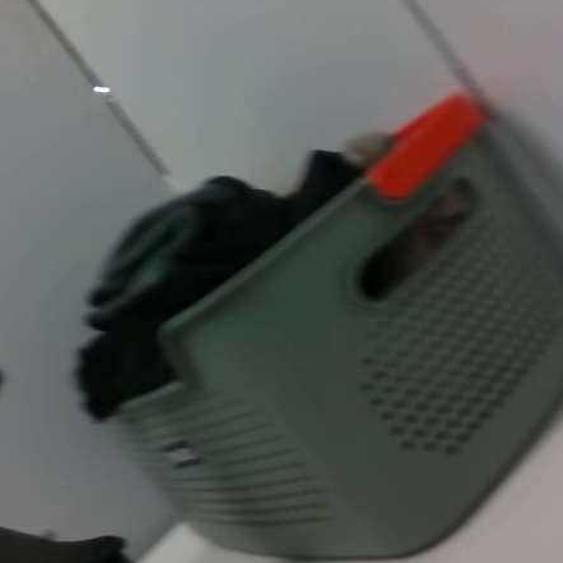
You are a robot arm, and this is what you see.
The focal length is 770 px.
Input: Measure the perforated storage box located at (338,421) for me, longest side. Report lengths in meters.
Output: 0.357 meters.
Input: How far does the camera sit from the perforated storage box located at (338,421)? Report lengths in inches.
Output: 17.6 inches.
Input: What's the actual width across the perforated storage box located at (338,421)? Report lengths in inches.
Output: 7.8 inches.
